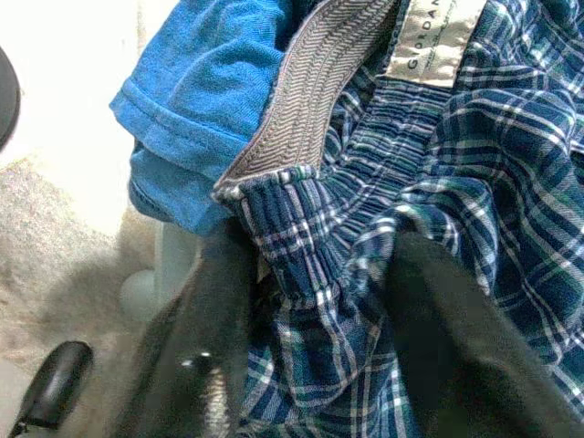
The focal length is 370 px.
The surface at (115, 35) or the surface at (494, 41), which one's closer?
surface at (494, 41)
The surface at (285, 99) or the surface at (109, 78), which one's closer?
surface at (285, 99)
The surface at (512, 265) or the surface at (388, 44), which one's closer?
surface at (512, 265)
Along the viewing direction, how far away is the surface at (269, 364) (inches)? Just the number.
3.3
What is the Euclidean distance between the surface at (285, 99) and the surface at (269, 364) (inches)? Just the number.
2.8
